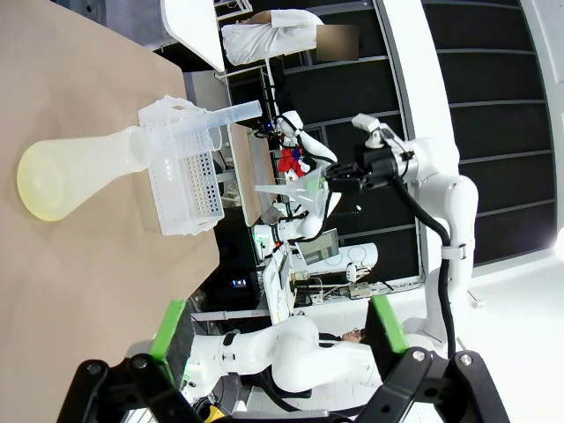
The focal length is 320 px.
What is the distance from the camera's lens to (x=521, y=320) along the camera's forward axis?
2969 mm

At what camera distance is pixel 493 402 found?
0.07 m

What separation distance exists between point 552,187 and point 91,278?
5.83 meters

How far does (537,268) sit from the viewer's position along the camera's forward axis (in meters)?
3.84

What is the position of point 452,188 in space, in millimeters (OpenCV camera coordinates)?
(321, -57, 534)

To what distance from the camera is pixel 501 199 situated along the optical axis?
406.5 centimetres

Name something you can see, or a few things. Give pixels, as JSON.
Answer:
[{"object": "flask", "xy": [78, 166]}]

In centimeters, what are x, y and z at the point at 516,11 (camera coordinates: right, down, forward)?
(373.8, -327.2, 320.1)

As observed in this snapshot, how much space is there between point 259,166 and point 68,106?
1.93 meters

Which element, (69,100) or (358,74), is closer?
(69,100)

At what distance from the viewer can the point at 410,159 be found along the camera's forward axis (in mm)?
596

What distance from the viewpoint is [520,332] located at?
2774 mm

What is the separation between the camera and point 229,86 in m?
4.75

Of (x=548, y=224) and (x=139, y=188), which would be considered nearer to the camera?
(x=139, y=188)

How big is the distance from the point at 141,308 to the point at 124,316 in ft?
0.16

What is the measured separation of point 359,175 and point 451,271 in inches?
10.62

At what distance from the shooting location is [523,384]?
2.07m
